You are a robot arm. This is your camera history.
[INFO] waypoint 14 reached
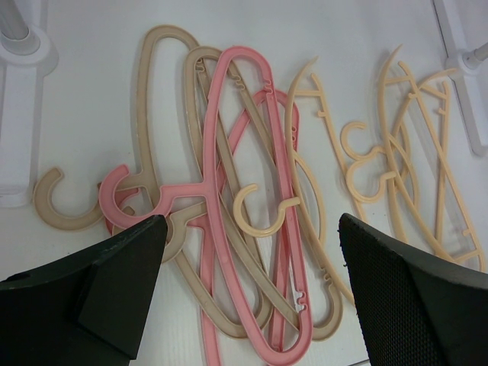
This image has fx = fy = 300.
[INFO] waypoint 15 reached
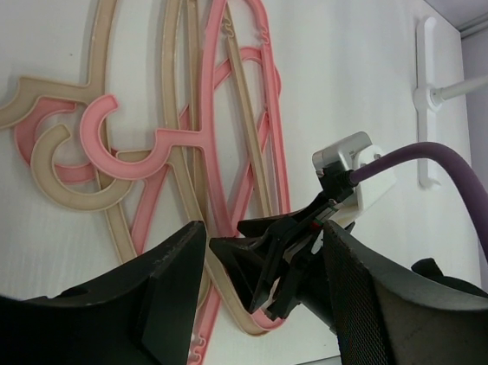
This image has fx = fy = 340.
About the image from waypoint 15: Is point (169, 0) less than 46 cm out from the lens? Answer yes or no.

Yes

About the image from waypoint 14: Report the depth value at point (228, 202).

38.0 cm

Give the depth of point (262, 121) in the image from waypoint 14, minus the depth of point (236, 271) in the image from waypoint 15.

10.4 cm

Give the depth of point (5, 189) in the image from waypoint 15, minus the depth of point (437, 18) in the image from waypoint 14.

-33.0 cm

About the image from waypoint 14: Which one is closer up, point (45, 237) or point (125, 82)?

Point (45, 237)

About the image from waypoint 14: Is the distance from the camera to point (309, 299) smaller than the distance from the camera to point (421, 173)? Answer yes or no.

Yes

